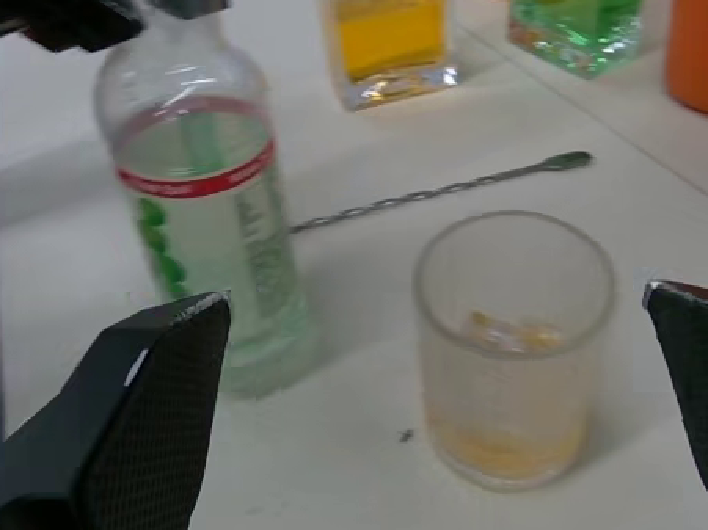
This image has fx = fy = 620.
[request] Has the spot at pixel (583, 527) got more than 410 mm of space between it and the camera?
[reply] no
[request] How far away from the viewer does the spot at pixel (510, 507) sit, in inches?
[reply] 9 in
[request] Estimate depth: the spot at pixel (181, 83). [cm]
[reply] 20 cm
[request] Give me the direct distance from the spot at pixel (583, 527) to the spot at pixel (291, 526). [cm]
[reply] 11 cm
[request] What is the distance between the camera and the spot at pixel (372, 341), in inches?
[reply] 12 in
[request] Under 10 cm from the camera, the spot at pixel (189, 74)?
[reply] no
